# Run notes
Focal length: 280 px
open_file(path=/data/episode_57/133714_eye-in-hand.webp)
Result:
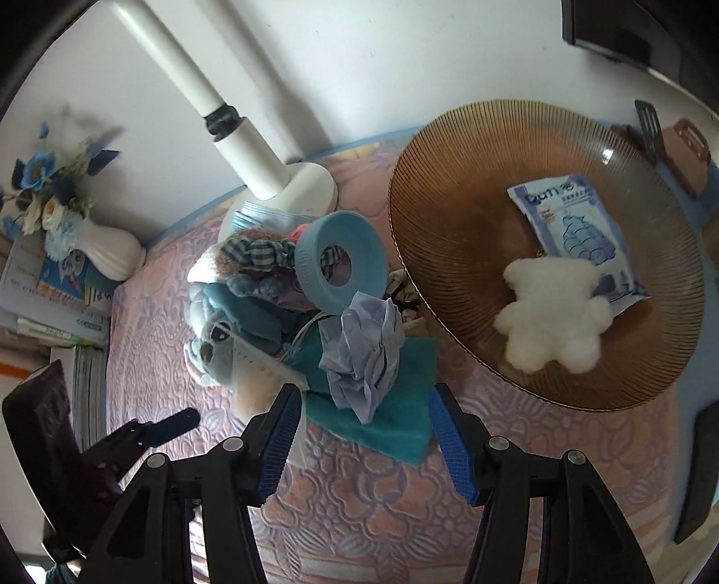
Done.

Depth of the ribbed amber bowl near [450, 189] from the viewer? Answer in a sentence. I'd say 21.1 centimetres.
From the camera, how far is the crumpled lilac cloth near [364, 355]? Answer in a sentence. It's roughly 13.9 centimetres from the lens.
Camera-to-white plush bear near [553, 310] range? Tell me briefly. Depth: 14.2 centimetres.
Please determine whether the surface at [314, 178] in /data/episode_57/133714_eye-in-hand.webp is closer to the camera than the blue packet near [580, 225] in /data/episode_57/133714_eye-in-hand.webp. no
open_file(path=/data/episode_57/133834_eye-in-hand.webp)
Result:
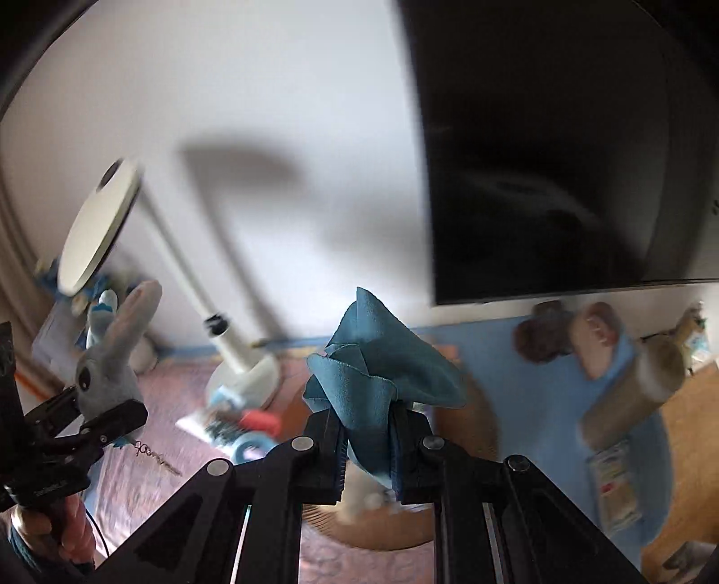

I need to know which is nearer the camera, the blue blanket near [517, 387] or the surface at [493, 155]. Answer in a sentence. I'd say the surface at [493, 155].
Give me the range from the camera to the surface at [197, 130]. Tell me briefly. 25.4 centimetres from the camera.
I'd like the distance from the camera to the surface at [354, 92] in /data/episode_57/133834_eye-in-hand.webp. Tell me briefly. Maybe 23.1 centimetres.
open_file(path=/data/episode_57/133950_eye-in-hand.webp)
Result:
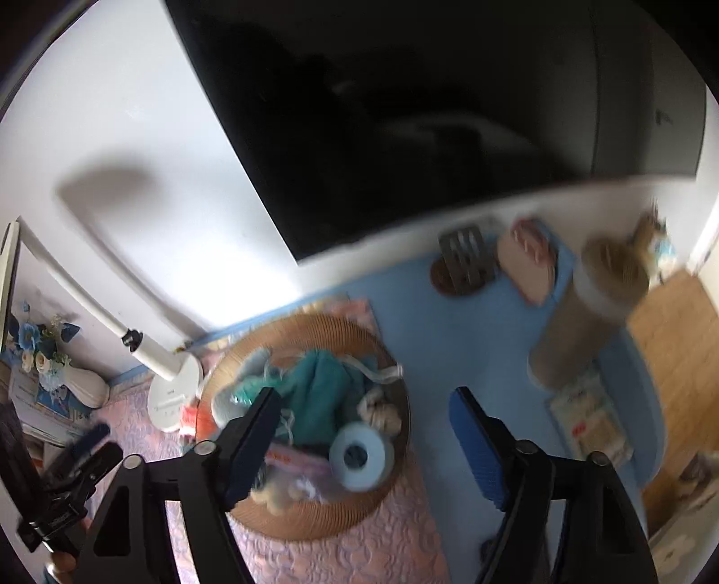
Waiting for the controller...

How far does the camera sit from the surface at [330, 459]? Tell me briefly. Approximately 26.0 centimetres.
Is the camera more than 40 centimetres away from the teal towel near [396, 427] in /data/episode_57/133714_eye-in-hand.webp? no
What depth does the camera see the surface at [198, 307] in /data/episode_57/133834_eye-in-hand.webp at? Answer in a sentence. The surface at [198, 307] in /data/episode_57/133834_eye-in-hand.webp sits about 37.9 centimetres away.
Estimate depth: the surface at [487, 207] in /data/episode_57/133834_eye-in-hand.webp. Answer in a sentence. The depth is 22.4 centimetres.
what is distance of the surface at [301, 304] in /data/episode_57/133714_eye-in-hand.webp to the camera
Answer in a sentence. I'd say 20.8 centimetres.
